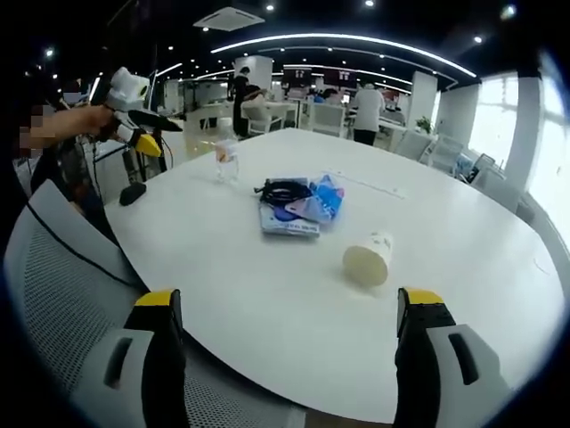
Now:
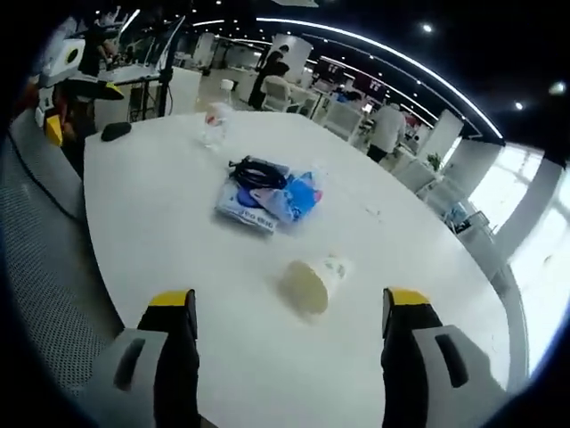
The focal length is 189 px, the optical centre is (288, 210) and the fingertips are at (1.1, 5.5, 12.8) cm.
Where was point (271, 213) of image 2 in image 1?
[309, 220]
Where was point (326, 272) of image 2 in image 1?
[378, 247]
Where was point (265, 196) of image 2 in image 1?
[301, 206]
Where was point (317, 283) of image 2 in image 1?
[375, 257]
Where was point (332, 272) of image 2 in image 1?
[381, 245]
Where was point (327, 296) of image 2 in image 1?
[386, 265]
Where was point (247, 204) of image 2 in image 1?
[286, 219]
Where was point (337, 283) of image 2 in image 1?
[390, 253]
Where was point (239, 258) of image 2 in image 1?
[300, 263]
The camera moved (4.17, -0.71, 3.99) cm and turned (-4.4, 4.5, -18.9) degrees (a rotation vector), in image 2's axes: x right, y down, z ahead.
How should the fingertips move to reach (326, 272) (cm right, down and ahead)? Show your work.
In image 1: (378, 247)
Lens distortion: too large to triangulate
Depth by eye: about 21.8 cm
Right of the camera: about 4.7 cm
Down from the camera: about 7.5 cm
From the fingertips = (right, down, depth) - fingertips = (4.7, 7.5, 21.8) - (1.1, 5.5, 12.8) = (3.6, 2.0, 9.0) cm
Between the fingers? no
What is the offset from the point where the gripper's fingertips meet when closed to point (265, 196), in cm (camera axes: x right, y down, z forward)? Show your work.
In image 1: (301, 206)
Lens distortion: small
Corrected for the turn = (301, 206) rotated by (4.4, -4.5, 18.9) degrees = (289, 194)
Parallax in x = 289 - 265 = 24 px
Pixels from centre = 289 - 288 = 1 px
Depth = (focal length * move right - pixels from centre * move ahead) / parallax = (189 * 4.17 - 1 * 3.99) / 24 = (788.13 - 3.99) / 24 = 784.14 / 24 = 32.7 cm
Right of the camera = (x - centre x) * depth / focal length = (265 - 288) * 32.7 / 189 = -4.0 cm
Down from the camera = (y - centre y) * depth / focal length = (196 - 210) * 32.7 / 189 = -2.4 cm
From the fingertips = (right, down, depth) - fingertips = (-4.0, -2.4, 32.7) - (1.1, 5.5, 12.8) = (-5.1, -7.9, 19.9) cm
Between the fingers? no
